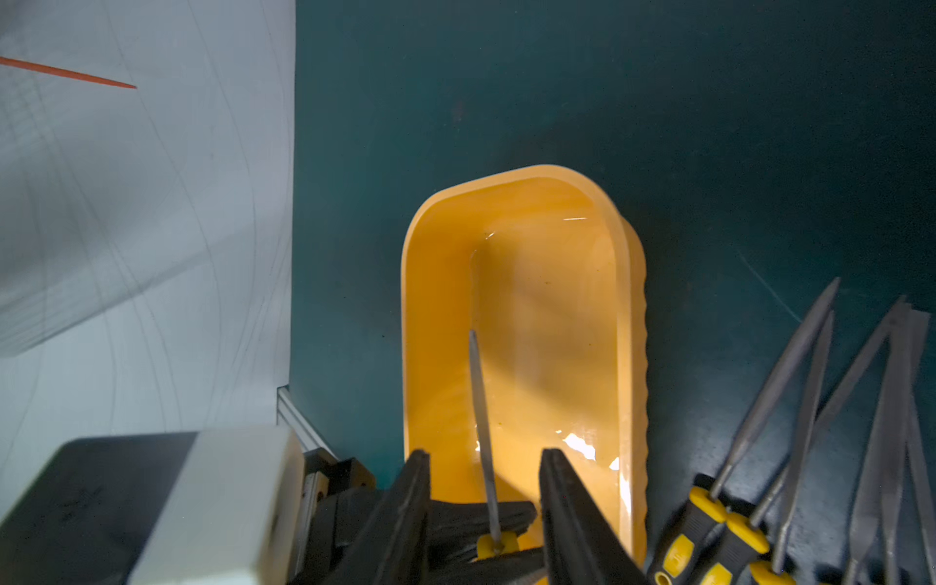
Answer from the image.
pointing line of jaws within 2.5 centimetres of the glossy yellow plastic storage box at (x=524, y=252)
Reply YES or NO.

NO

